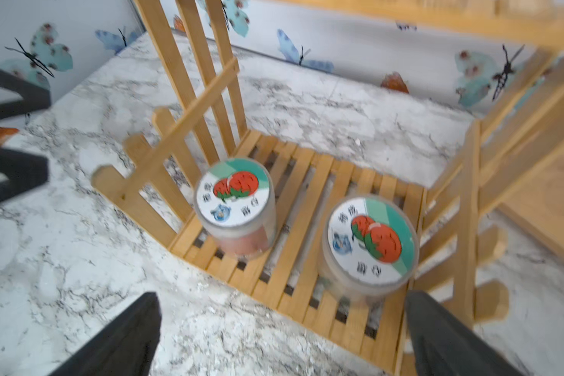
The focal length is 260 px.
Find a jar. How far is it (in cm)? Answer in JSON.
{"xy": [235, 191], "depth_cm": 26.7}
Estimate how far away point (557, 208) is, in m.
0.274
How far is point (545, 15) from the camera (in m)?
0.107
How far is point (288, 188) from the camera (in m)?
0.368
